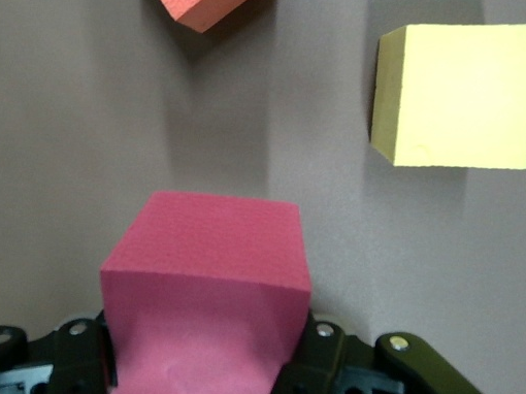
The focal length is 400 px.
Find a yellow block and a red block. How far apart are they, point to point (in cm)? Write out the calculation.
Yellow block: at (457, 99), depth ≈ 17.8 cm
Red block: at (205, 280), depth ≈ 10.7 cm
Difference across the image ≈ 12.2 cm
Depth difference = 17.8 - 10.7 = 7.1 cm
Distance = √(difference across the image² + depth difference²) = √(12.2² + 7.1²) = 14.1 cm
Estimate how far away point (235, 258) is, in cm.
11.5
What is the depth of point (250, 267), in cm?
11.2
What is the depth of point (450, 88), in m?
0.178
